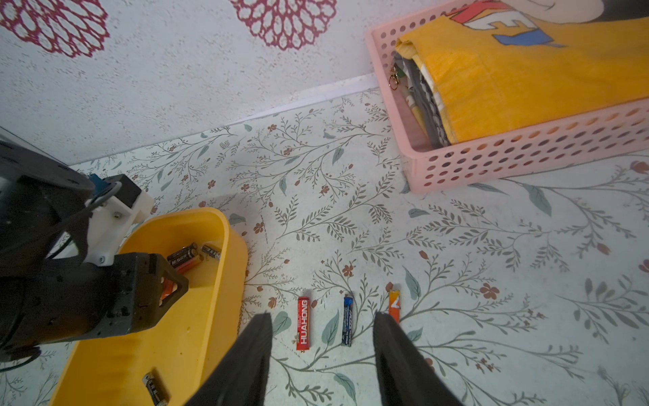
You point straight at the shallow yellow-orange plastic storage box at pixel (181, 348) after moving 7 inches left and 7 inches down.
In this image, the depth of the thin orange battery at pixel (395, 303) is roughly 9 inches.
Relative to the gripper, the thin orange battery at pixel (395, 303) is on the right.
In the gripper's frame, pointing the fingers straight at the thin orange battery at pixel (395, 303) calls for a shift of 3 inches right and 4 inches down.
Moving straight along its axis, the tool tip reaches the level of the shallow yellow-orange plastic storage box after 4 inches.
